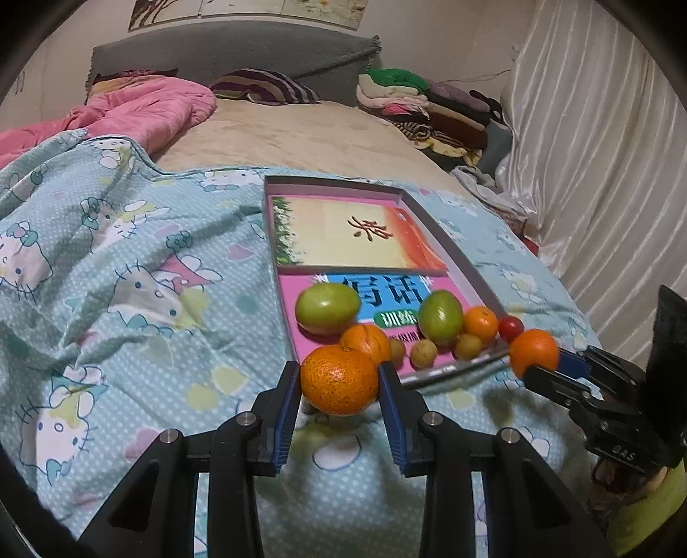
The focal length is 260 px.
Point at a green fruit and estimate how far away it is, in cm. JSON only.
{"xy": [327, 307], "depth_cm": 19.1}
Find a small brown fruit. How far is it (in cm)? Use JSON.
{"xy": [423, 353], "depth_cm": 20.0}
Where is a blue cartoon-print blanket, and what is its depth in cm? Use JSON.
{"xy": [141, 322], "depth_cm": 16.5}
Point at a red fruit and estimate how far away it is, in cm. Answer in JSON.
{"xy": [511, 326], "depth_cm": 21.6}
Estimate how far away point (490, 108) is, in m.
1.299
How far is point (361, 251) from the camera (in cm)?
28.4
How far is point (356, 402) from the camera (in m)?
0.105
